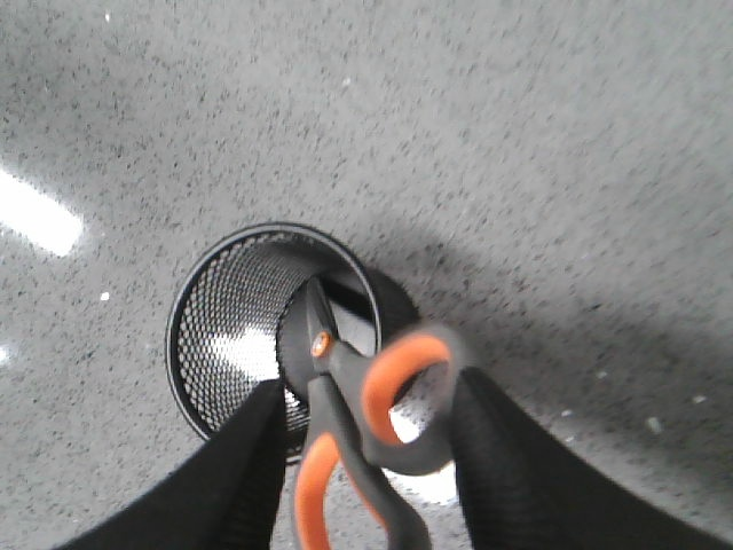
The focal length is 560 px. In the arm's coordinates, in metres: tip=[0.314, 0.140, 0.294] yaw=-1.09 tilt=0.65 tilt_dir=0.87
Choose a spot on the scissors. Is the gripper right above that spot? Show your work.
Scissors: pixel (355, 389)
Going straight down, the gripper lands at: (468, 401)
Error right in the picture ≈ -0.016 m
Error up in the picture ≈ 0.006 m
Picture right, in the arm's axes = (cos(yaw), sin(yaw)) = (cos(-1.09), sin(-1.09)) = (0.462, -0.887)
Picture up, in the arm's axes = (-sin(yaw), cos(yaw)) = (0.887, 0.462)
Move = error right * picture right + error up * picture up = -0.016 * (0.462, -0.887) + 0.006 * (0.887, 0.462) = (-0.002, 0.017) m
New position = tip + move = (0.314, 0.140) + (-0.002, 0.017) = (0.312, 0.157) m
Distance to move = sqrt((-0.002)^2 + 0.017^2) = 0.017 m
Lined up (within 0.02 m)? 0.017 < 0.02, so yes
